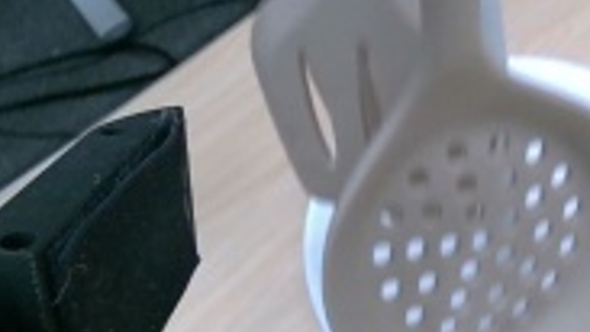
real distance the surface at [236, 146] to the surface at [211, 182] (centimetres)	3
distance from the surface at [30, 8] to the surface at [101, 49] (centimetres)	25
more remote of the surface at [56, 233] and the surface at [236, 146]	surface at [236, 146]
